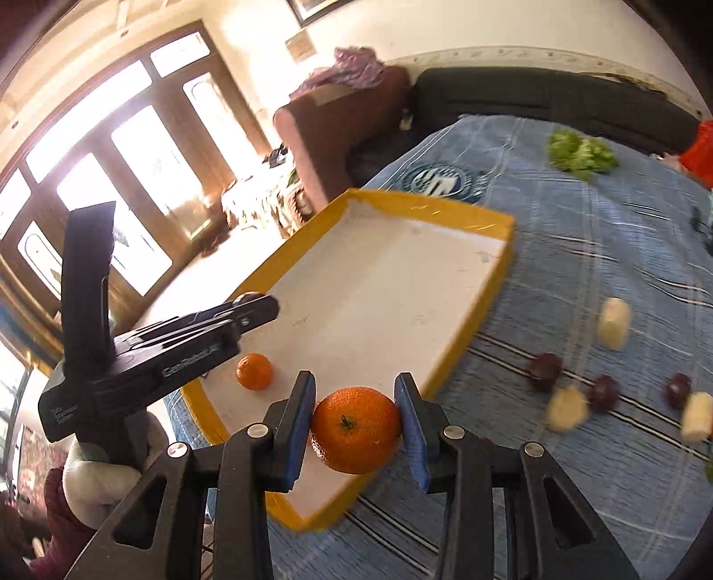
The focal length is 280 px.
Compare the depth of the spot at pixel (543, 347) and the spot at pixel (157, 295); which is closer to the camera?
spot at pixel (543, 347)
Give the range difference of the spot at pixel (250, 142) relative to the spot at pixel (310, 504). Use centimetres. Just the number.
250.3
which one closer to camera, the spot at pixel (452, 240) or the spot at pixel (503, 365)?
spot at pixel (503, 365)
